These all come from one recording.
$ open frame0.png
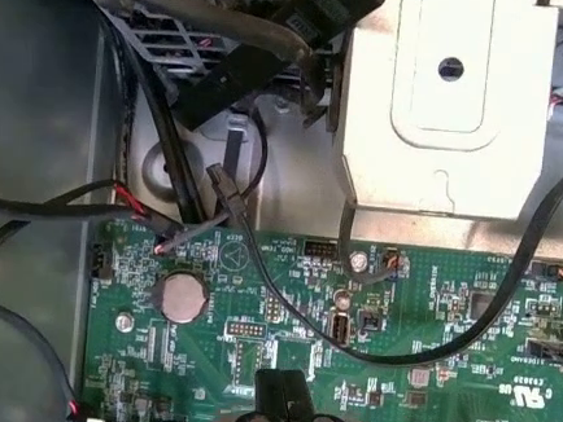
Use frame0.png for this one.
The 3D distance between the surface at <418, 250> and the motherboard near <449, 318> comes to 3.0 cm.
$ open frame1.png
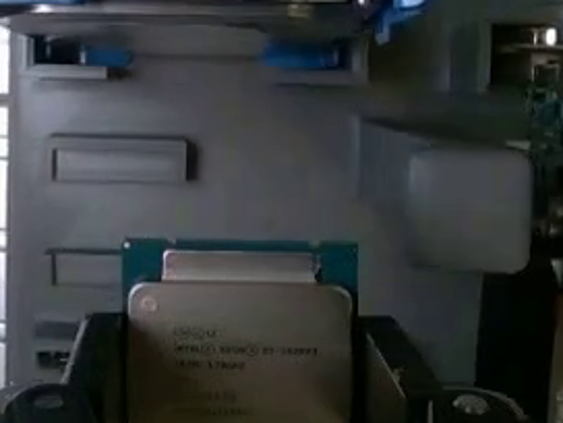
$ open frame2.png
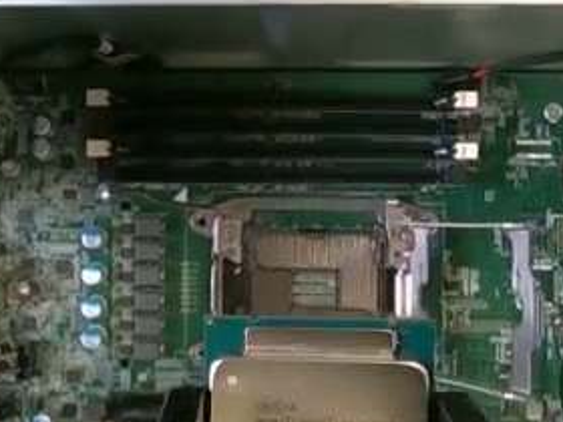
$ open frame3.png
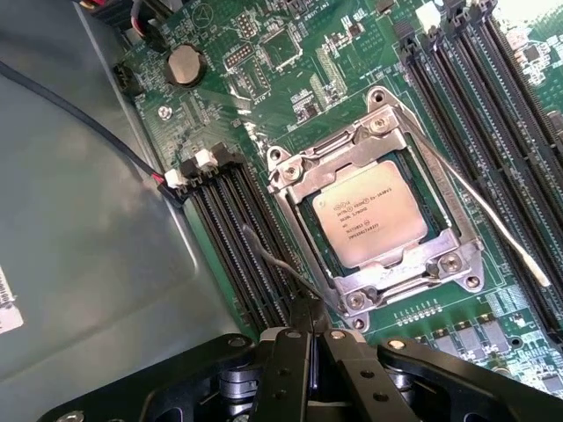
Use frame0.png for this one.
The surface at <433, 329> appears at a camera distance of 20.8 cm.
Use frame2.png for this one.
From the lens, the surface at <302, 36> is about 28.0 cm away.
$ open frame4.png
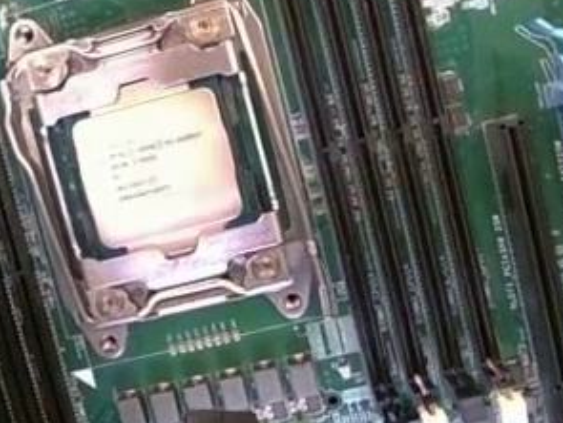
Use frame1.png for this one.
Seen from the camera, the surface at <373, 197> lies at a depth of 30.9 cm.
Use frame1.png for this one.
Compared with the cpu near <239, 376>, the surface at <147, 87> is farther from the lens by 18.4 cm.
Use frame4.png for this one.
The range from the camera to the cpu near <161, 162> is 20.9 cm.
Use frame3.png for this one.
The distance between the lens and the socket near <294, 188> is 16.9 cm.
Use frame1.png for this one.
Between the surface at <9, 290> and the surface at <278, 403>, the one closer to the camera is the surface at <278, 403>.
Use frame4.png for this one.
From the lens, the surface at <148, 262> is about 21.2 cm away.
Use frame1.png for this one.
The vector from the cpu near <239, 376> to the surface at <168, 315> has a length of 1.5 cm.
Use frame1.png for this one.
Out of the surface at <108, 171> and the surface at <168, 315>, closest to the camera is the surface at <168, 315>.
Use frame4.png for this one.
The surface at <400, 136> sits 21.5 cm from the camera.
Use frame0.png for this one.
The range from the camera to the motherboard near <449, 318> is 20.8 cm.
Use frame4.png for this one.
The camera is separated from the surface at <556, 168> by 22.3 cm.
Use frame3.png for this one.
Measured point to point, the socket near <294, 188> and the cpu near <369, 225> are 4.0 cm apart.
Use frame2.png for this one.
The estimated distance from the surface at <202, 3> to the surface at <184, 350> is 18.7 cm.
